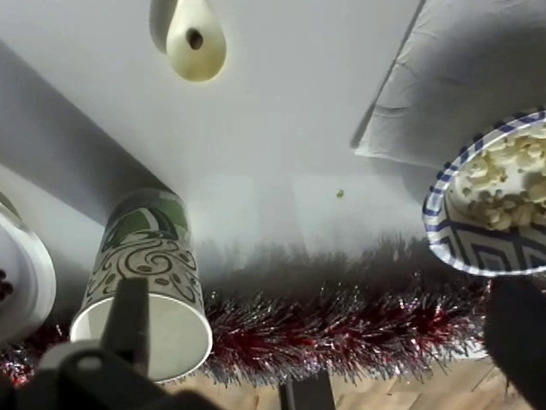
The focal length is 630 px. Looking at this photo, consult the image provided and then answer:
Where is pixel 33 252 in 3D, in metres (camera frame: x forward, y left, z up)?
(0.453, 0.178, -0.035)

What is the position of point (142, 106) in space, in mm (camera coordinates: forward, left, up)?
(401, 84, 63)

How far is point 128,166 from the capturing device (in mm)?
429

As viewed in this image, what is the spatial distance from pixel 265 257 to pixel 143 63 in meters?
0.19

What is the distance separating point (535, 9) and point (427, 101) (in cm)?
7.7

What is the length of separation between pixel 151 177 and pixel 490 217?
246 mm

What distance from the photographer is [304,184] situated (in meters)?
0.46

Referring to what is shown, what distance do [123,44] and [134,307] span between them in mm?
271

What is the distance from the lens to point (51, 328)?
52.6 cm

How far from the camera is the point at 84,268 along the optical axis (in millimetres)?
489

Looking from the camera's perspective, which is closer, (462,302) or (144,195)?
(144,195)

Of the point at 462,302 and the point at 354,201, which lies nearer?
the point at 354,201

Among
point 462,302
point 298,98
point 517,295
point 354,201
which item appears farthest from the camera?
point 462,302

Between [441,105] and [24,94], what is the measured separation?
10.47 inches

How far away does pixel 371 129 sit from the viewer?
0.43 m

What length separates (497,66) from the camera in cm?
41.1

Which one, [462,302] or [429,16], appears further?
[462,302]

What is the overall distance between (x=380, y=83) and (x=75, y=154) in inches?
8.06

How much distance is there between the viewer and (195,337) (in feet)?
1.24

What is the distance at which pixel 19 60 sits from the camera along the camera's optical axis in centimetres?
37.1

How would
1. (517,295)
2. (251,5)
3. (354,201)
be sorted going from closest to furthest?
1. (517,295)
2. (251,5)
3. (354,201)

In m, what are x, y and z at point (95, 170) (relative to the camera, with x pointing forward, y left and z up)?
(0.428, 0.123, 0.024)

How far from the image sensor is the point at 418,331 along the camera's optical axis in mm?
514
